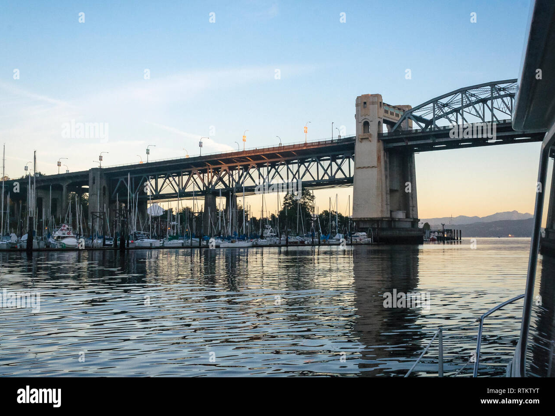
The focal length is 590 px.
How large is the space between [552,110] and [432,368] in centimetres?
729

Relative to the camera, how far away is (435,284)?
3358 cm

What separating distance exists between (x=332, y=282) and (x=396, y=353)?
807 inches

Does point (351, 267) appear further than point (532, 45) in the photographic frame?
Yes

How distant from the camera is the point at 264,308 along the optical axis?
73.5ft

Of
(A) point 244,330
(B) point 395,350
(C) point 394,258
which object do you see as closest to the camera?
(B) point 395,350

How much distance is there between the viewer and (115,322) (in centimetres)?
1879

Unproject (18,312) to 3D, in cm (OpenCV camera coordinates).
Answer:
(-933, 377, 2118)

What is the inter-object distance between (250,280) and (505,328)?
66.6ft

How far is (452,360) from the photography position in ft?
42.3

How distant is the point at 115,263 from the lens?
55518 millimetres

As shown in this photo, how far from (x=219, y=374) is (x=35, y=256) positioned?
6585cm

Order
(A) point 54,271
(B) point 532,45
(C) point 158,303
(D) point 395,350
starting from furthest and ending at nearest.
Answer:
(A) point 54,271 > (C) point 158,303 > (D) point 395,350 > (B) point 532,45

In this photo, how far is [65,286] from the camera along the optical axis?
31310 millimetres

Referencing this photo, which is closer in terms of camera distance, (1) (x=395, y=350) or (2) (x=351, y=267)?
(1) (x=395, y=350)

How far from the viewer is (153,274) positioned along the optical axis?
4142 centimetres

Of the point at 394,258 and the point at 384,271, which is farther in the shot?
the point at 394,258

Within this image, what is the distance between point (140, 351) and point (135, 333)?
296 centimetres

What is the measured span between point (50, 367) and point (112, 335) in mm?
4079

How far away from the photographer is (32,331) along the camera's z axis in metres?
17.0

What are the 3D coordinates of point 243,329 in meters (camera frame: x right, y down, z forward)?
(-1.01, 3.55, 17.24)

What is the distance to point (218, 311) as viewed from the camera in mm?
21347

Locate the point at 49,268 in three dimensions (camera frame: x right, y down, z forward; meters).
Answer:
(-18.50, 4.89, 47.77)
